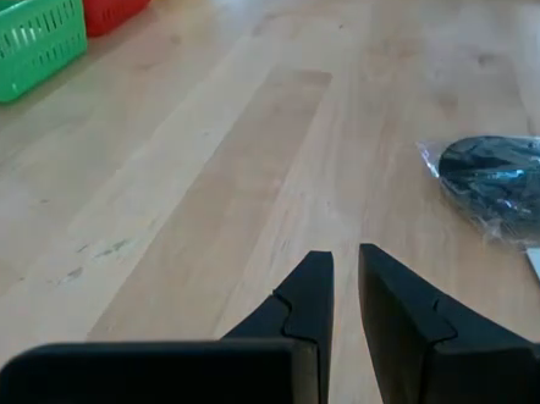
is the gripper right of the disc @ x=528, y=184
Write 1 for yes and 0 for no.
0

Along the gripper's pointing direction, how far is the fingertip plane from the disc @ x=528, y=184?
Approximately 9.5 cm.

